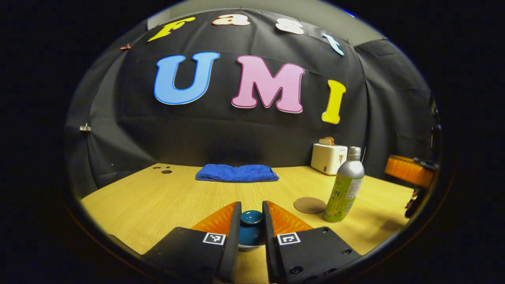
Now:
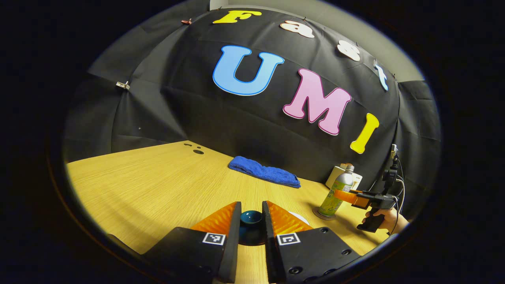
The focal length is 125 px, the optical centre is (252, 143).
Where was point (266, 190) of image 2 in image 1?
[236, 193]
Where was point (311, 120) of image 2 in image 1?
[267, 104]
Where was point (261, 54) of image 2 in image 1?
[195, 56]
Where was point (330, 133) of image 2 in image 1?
[293, 112]
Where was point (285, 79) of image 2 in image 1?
[225, 73]
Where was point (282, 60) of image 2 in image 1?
[218, 55]
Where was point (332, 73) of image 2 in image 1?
[276, 51]
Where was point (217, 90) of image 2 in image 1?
[163, 105]
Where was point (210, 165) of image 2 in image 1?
[177, 181]
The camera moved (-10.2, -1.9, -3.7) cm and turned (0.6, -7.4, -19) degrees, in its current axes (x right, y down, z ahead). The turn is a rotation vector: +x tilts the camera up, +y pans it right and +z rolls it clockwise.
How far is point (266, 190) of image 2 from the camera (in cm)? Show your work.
In image 1: (236, 193)
Lens distortion: too large to triangulate
Depth by eye ~ 38.4 cm
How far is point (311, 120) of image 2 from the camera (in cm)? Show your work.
In image 1: (267, 104)
Lens distortion: too large to triangulate
Depth by eye ~ 58.0 cm
